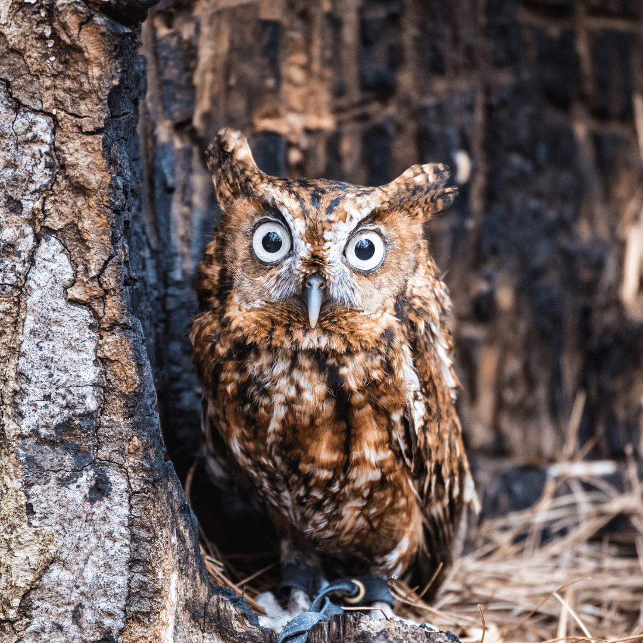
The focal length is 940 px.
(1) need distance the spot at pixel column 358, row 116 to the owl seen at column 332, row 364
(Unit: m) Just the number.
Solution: 0.190
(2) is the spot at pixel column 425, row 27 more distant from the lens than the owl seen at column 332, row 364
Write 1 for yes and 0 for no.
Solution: 1
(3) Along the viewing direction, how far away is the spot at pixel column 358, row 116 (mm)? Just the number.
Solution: 509
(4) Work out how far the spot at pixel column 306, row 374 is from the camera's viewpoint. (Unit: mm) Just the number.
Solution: 369
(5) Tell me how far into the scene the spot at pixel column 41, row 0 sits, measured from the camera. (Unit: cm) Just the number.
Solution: 32.3
